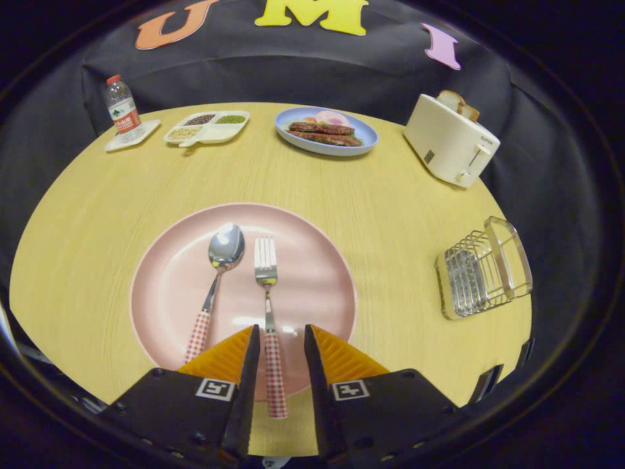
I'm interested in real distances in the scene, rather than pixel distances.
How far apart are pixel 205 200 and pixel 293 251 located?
138 millimetres

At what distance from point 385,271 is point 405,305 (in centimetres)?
5.1

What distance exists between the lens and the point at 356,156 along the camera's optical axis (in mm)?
357

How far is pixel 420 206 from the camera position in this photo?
0.308m

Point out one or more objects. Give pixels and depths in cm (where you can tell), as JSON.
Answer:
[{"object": "pink plate", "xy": [317, 286], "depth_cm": 19.5}, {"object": "fork handle", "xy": [275, 378], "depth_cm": 12.5}, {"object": "spoon", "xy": [215, 280], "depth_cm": 17.6}, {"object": "wire cutlery holder", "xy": [483, 267]}]

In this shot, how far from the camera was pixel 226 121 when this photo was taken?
1.160 ft

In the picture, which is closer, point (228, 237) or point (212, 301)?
point (212, 301)

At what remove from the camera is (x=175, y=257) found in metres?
0.177

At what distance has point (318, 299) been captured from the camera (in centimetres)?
18.7

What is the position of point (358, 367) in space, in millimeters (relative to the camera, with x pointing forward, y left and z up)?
(84, -26, -77)

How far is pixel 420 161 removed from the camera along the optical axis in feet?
1.336

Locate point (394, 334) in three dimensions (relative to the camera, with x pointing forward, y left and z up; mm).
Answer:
(183, -90, -118)

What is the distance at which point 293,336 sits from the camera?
164mm

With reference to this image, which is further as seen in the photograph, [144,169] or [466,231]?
[466,231]

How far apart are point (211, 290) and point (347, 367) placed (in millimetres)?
140

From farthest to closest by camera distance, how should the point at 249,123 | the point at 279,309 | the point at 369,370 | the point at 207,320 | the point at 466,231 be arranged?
the point at 249,123
the point at 466,231
the point at 279,309
the point at 207,320
the point at 369,370

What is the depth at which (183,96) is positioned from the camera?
0.450 metres

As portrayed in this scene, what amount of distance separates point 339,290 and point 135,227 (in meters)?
0.260
